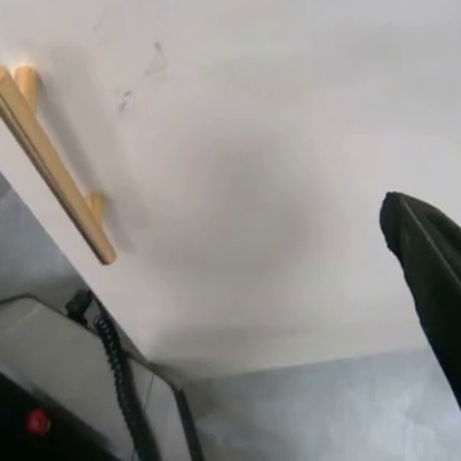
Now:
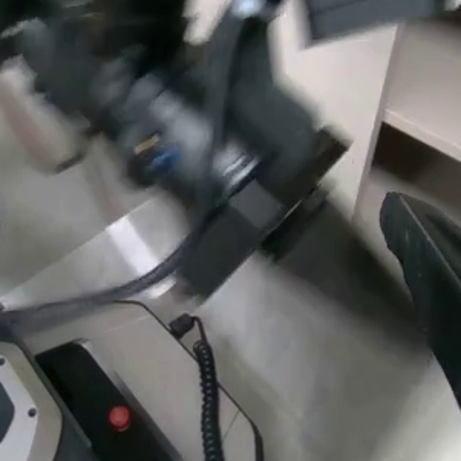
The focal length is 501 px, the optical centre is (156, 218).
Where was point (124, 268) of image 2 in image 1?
[13, 258]
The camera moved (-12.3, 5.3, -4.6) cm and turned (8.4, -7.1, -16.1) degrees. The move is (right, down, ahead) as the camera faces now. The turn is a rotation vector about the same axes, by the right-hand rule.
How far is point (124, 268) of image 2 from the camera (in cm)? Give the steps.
In image 1: (13, 258)
Lens distortion: small
Corrected for the turn = (13, 258) rotated by (-8.4, 7.1, 16.1) degrees = (60, 298)
Shift in x = 60 − 124 = -64 px
Pixels from centre = 60 − 156 = -96 px
Depth = (focal length × move right − pixels from centre × move ahead) ÷ shift = (501 × (-12.3) − (-96) × (-4.6)) ÷ (-64) = (-6162.3 − 441.6) ÷ (-64) = -6603.9 ÷ (-64) = 103.2 cm
